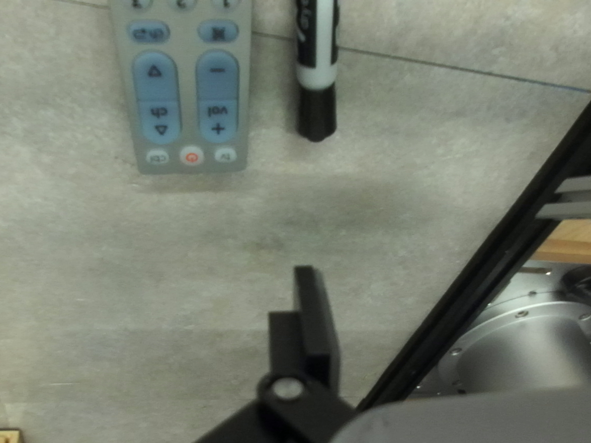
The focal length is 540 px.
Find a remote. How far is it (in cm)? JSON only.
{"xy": [184, 100], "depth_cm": 20.6}
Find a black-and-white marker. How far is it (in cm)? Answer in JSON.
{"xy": [317, 76], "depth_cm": 21.1}
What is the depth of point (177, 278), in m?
0.319
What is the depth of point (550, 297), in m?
0.397
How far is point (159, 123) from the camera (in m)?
0.214
